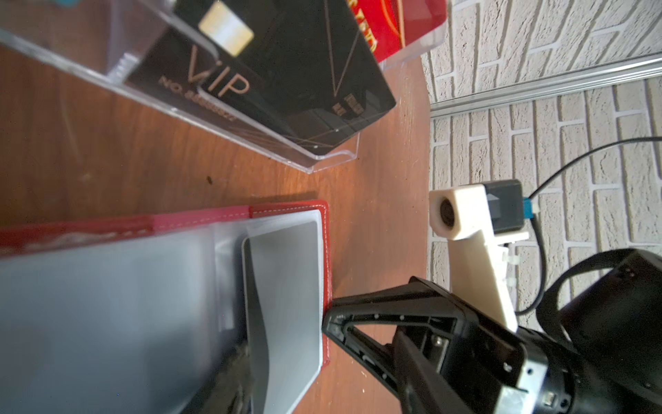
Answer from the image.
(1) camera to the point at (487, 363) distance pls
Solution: Roughly 12.8 centimeters.
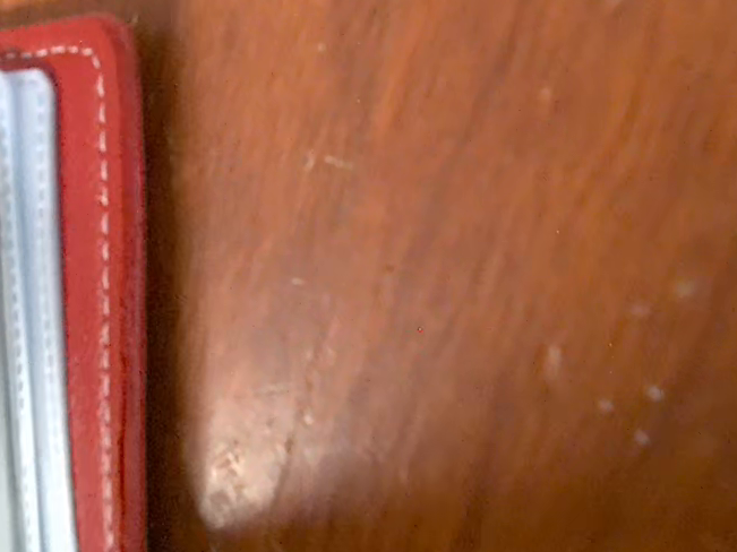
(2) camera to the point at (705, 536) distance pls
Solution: Roughly 7.6 centimeters.
